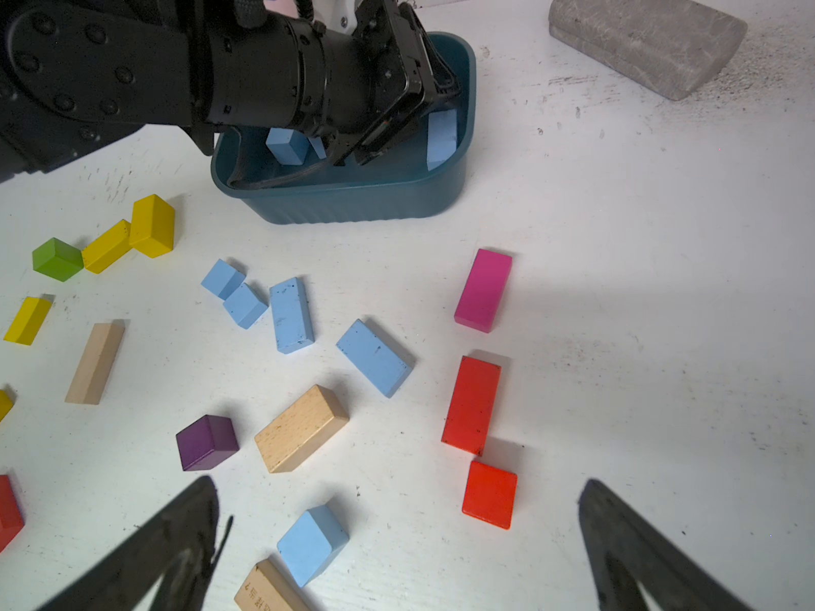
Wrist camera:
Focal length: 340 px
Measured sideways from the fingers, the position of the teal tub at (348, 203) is 5 centimeters to the left.
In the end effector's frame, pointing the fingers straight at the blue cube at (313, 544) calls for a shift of 6 centimeters to the left and 14 centimeters down.
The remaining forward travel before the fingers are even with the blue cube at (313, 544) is 7 centimeters.
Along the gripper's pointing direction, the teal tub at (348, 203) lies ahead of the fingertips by 25 centimeters.
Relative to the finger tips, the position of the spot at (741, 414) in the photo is higher.
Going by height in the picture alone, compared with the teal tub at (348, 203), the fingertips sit lower.
